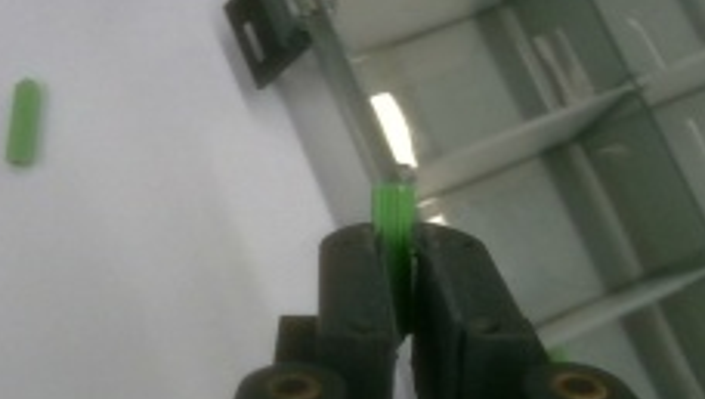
The nearer to the camera, of the spot at column 310, row 38 and the spot at column 480, row 366, is the spot at column 480, row 366.
A straight line from the spot at column 44, row 29 to the spot at column 428, row 94 would be 117mm long.
From the viewpoint of this photo, the spot at column 428, row 94 is 205mm away.
Relative to the camera, the spot at column 44, row 29 sits at a depth of 201mm.
From the lens, the spot at column 245, row 54 is about 194mm away.
